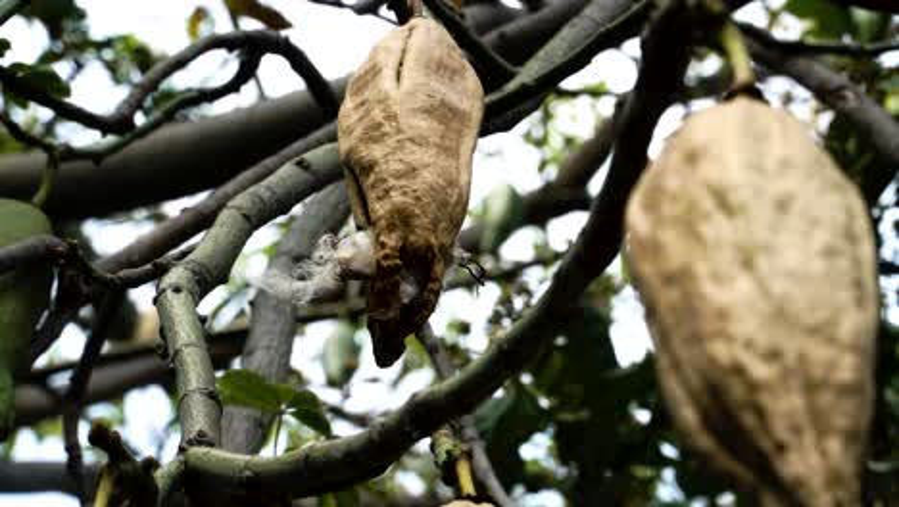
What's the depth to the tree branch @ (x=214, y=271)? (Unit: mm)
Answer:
1104 millimeters
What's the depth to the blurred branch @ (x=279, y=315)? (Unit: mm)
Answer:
1375 millimeters
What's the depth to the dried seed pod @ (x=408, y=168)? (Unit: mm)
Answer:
870 millimeters
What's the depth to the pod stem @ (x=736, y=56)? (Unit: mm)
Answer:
766 millimeters
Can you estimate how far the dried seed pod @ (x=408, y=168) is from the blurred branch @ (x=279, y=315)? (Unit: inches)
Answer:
20.4 inches
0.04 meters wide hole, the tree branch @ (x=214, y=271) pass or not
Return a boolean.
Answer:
true
